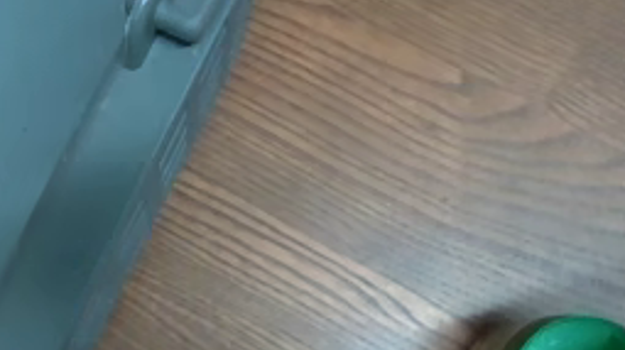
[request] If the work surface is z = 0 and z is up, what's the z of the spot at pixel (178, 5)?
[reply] 279 mm
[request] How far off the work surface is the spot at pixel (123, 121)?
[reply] 271 mm
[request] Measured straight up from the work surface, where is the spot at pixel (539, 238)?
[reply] 0 mm
